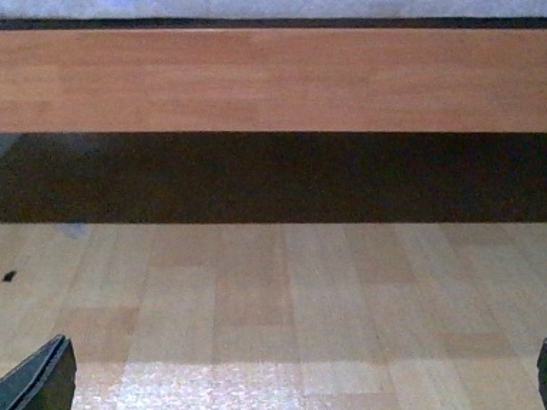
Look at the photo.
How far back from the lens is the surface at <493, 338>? About 91.4 cm.
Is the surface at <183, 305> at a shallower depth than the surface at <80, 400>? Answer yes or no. No.
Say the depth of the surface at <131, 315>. About 95.1 cm.
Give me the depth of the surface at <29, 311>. About 94.9 cm.
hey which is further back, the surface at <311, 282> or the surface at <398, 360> The surface at <311, 282>.
